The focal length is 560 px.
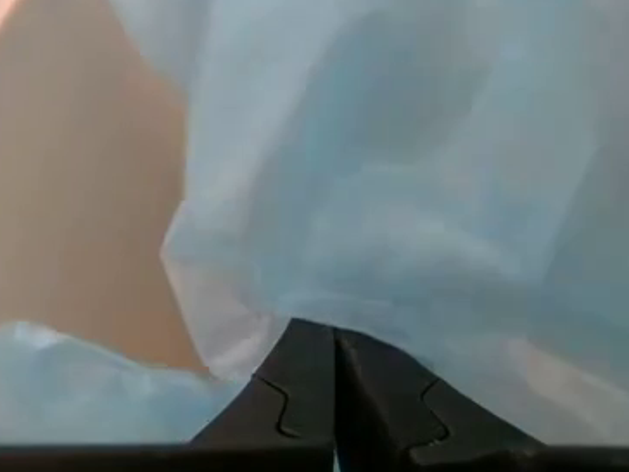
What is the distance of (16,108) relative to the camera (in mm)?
176

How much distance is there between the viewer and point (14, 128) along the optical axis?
0.582 feet

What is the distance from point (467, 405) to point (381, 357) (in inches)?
0.66

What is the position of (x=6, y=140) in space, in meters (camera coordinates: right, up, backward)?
(-0.100, 0.031, -0.175)

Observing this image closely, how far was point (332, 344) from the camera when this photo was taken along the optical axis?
0.284 ft

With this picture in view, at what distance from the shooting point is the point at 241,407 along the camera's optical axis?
6.6 centimetres

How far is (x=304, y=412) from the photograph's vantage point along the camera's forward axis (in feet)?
0.213

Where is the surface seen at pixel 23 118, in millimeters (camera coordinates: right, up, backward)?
(-97, 39, -180)

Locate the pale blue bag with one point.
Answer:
(304, 298)

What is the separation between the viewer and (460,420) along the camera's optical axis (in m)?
0.064

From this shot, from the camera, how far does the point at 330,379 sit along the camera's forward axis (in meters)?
0.076

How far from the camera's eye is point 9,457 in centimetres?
3.3
